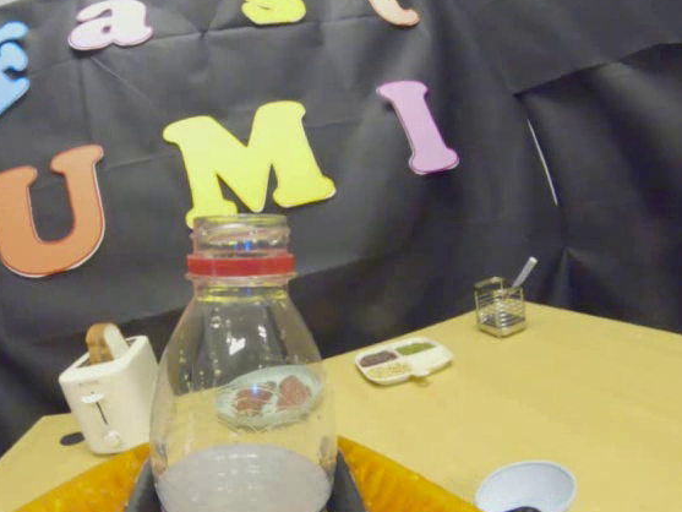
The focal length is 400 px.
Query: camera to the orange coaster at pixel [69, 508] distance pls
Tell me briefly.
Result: About 0.07 m from the camera.
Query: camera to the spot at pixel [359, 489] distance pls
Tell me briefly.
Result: About 0.10 m from the camera.
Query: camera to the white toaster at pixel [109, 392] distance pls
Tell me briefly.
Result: About 0.46 m from the camera.
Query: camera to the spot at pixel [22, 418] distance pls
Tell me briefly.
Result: About 0.63 m from the camera.
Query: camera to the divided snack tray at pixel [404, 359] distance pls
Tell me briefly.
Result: About 0.70 m from the camera.
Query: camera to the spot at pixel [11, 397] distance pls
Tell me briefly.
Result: About 0.62 m from the camera.
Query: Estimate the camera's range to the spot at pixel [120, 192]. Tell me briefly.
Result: 0.76 m.
